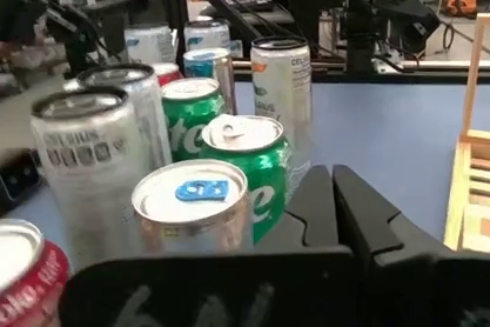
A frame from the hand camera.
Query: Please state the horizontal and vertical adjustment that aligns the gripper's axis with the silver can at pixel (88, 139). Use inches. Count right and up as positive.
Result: -5.1, -1.2
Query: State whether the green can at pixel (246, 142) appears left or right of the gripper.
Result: left
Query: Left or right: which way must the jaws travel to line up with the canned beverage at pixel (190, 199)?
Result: left
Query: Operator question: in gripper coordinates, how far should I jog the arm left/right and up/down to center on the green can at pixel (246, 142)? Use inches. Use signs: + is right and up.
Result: -1.7, -1.8
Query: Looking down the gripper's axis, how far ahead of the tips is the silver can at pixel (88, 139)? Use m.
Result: 0.102
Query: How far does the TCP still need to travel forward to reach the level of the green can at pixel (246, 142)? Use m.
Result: 0.126
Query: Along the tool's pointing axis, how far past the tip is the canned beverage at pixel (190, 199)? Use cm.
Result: 5.1
